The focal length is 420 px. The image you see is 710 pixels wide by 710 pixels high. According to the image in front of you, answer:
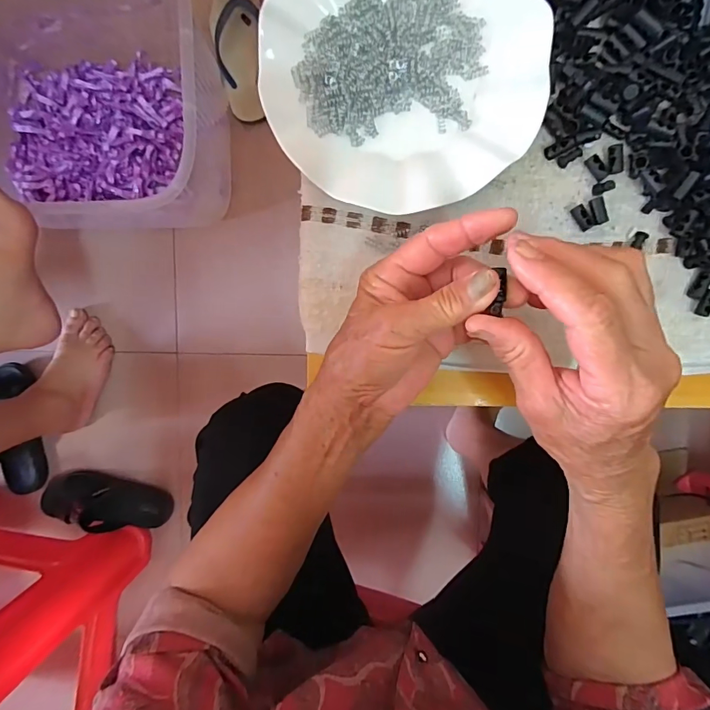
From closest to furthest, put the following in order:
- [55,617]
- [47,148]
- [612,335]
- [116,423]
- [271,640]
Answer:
[612,335] → [271,640] → [55,617] → [47,148] → [116,423]

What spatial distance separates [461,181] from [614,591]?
0.281 m

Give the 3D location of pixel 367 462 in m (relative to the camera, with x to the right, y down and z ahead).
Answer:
(0.027, 0.236, 0.931)

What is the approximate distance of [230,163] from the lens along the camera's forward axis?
0.759 meters

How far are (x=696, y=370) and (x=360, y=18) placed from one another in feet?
1.115

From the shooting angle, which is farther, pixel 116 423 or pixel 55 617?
pixel 116 423

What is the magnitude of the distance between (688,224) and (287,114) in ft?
0.912

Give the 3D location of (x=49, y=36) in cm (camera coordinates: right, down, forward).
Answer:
(-55.3, -57.6, 76.6)

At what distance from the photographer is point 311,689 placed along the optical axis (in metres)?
0.258

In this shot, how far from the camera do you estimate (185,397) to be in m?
0.835

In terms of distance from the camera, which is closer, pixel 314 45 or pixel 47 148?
pixel 314 45

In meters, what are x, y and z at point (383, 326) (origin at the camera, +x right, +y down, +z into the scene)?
(0.016, -0.016, 0.234)

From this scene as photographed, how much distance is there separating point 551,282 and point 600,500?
136 millimetres

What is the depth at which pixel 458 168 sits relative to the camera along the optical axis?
11.20 inches

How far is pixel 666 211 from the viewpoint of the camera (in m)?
0.291

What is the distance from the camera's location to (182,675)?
25.3 cm

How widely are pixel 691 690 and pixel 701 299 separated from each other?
260 millimetres

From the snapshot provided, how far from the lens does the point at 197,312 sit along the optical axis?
0.830m

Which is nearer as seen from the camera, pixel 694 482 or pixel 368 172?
pixel 368 172

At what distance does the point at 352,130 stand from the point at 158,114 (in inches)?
25.11

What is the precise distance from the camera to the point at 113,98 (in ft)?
2.419

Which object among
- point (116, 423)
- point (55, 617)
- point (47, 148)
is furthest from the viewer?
point (116, 423)

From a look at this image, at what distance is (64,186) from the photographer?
75.0cm
